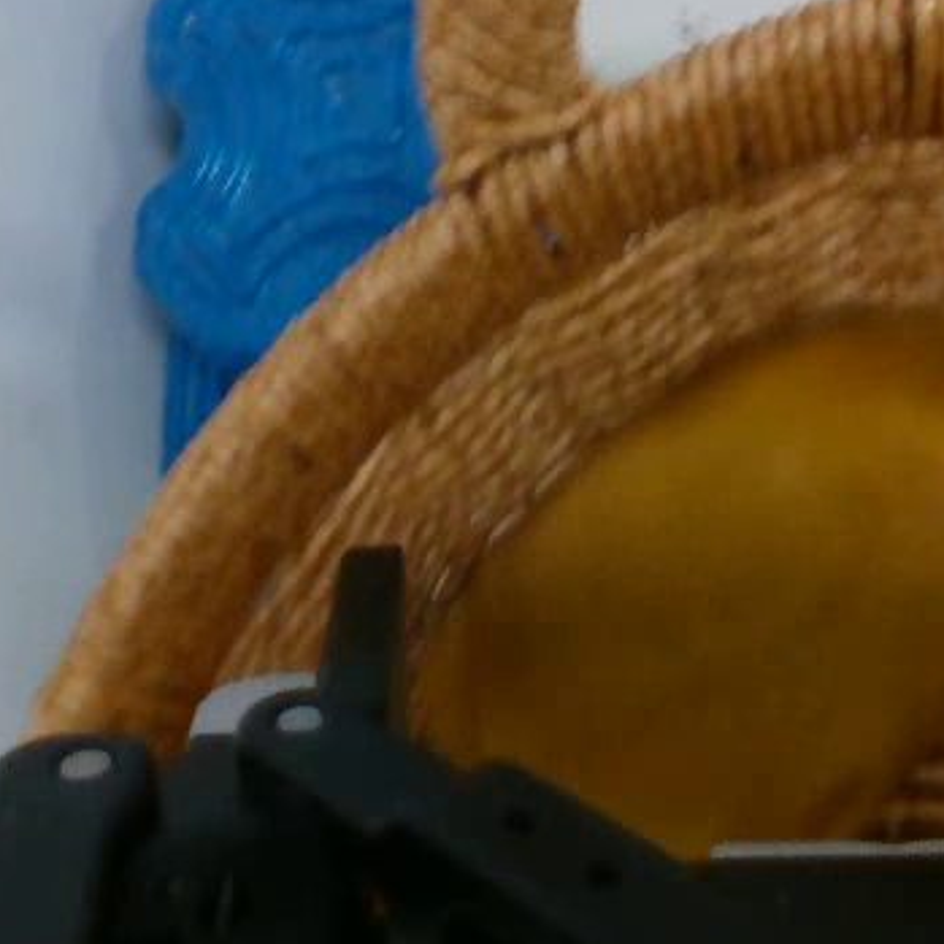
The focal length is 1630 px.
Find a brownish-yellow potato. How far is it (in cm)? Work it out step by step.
Location: (791, 566)
Edges: (622, 428), (921, 752)
Size in pixels = sqrt((921 - 622)^2 + (752 - 428)^2) = 441 px
Physical size ≈ 5.4 cm
Depth = focal length * physical size / size in pixels = 1630 * 5.4 / 441 = 20.0 cm
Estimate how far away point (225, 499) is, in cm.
19.5
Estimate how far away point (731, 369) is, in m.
0.210
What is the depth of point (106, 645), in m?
0.194
